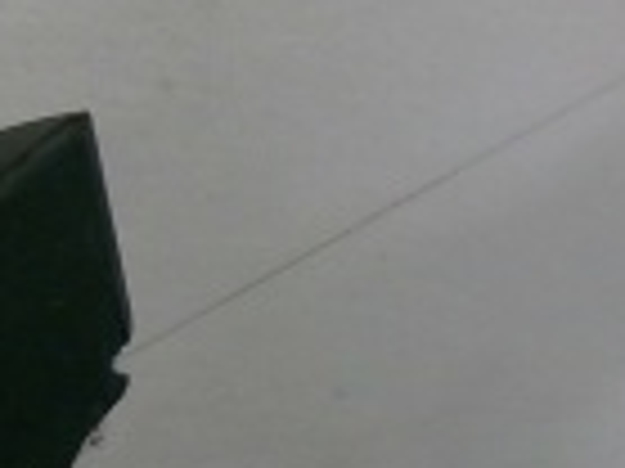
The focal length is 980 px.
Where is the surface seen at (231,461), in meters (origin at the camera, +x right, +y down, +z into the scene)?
(-0.012, 0.037, 0.166)

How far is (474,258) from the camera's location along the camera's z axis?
0.583 feet

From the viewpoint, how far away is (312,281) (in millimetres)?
177

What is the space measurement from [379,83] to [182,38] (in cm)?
3.8

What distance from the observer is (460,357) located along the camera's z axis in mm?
171

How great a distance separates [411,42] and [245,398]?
7.6 centimetres

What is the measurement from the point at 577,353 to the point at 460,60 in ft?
0.207

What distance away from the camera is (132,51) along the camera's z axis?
19.6 cm

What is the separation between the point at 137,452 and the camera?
16.8 cm

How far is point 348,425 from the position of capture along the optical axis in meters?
0.168

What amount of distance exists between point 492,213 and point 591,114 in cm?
3.0

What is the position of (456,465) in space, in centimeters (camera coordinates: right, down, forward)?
(2.4, 3.9, 16.4)

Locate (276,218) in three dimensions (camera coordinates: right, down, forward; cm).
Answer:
(-0.6, -0.3, 18.2)

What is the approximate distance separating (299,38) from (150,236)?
48 mm

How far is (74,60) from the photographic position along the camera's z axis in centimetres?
19.5

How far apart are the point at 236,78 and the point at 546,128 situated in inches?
2.35

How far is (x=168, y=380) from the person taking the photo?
0.172 m

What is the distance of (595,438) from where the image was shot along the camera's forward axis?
0.539 feet
